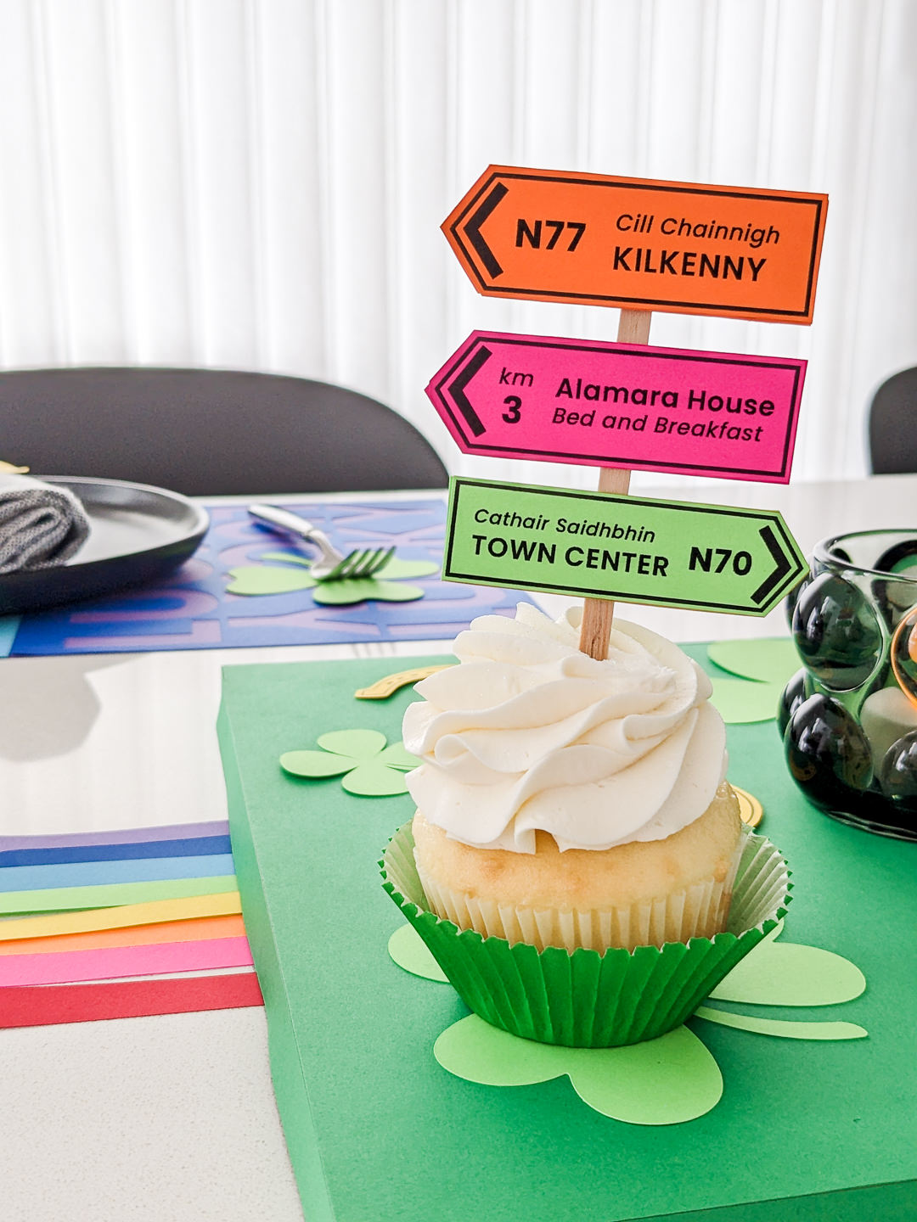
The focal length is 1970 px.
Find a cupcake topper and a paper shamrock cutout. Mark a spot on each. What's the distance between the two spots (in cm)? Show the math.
Cupcake topper: pixel (639, 386), depth ≈ 37.6 cm
Paper shamrock cutout: pixel (661, 1061), depth ≈ 37.7 cm
Gap in the image plane ≈ 12.9 cm
Depth gap = 37.7 - 37.6 = 0.1 cm
Distance = sqrt(gap in the image plane^2 + depth gap^2) = sqrt(12.9^2 + 0.1^2) = 12.9 cm
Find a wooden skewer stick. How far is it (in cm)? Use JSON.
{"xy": [619, 488], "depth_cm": 38.4}
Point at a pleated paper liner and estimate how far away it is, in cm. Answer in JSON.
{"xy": [588, 974], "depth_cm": 36.9}
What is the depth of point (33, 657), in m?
0.624
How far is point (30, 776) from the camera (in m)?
0.537
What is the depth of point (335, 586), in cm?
71.6
